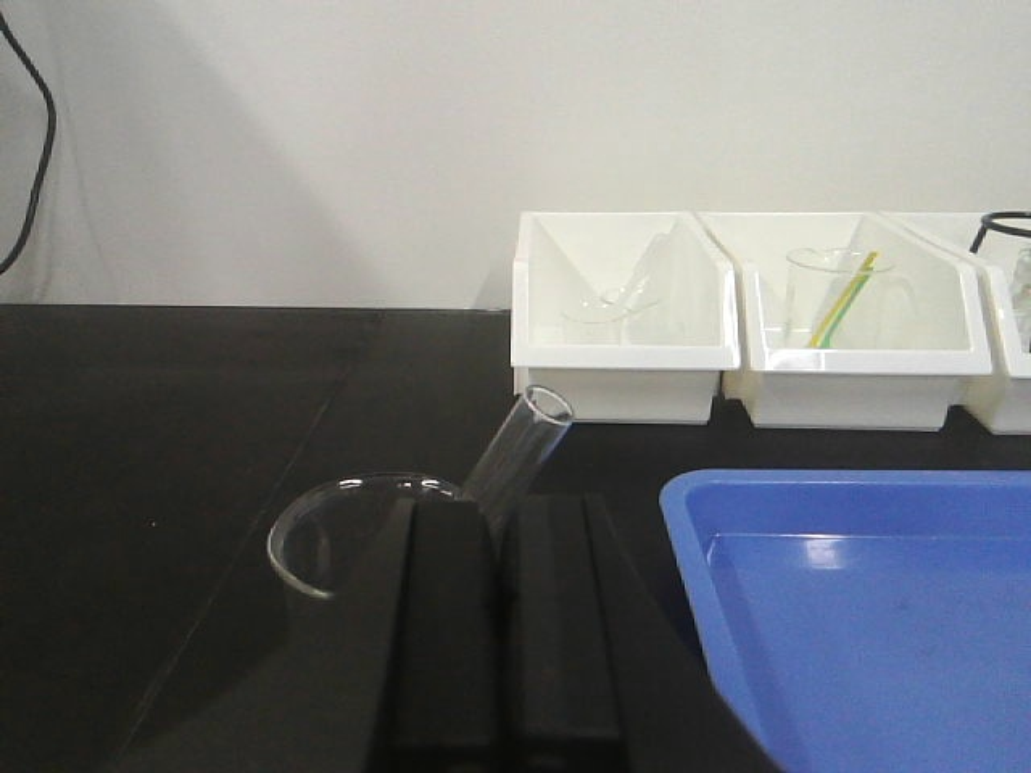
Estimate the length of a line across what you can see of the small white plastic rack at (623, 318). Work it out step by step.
Actual size ≈ 15.2 cm
Edges: (513, 318), (737, 318)
Size in the image = 737 − 513 = 224 px
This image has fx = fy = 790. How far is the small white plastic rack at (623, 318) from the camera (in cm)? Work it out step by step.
Depth = focal length × actual size / size in the image = 790 × 15.2 / 224 = 53.6 cm
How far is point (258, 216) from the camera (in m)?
0.808
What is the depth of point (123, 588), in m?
0.414
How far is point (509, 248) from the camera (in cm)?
80.2
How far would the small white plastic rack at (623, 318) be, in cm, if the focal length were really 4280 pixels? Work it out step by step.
Depth = focal length × actual size / size in the image = 4280 × 15.2 / 224 = 290.4 cm
